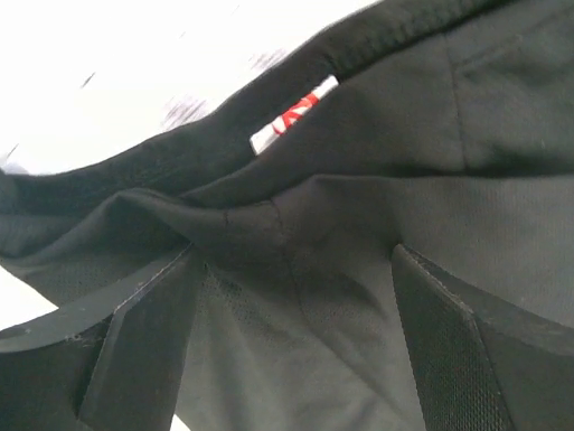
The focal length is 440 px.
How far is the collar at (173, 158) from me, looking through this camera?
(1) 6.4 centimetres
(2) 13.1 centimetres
2
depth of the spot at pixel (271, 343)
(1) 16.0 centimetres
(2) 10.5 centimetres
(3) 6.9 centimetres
1
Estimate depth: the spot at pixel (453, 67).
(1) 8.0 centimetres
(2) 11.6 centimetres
2
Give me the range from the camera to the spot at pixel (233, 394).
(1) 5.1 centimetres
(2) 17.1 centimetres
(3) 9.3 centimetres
2
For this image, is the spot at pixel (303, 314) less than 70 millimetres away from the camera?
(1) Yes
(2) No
2
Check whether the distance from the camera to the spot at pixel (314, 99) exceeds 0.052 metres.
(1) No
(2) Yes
2
